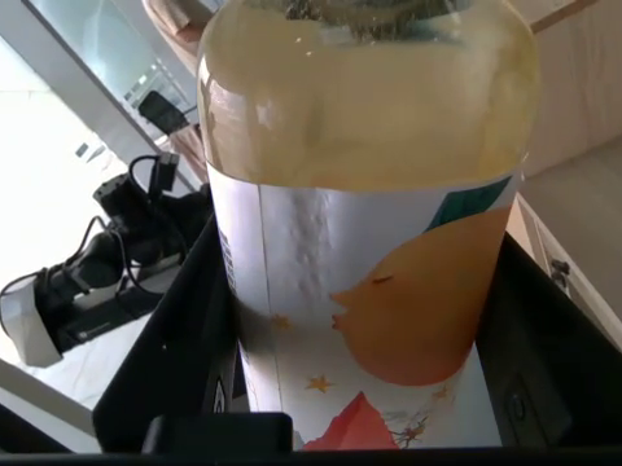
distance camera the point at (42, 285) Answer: 57.4 cm
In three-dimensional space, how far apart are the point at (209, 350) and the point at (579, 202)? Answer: 75.7 cm
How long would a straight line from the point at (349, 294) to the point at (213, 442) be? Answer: 3.4 cm
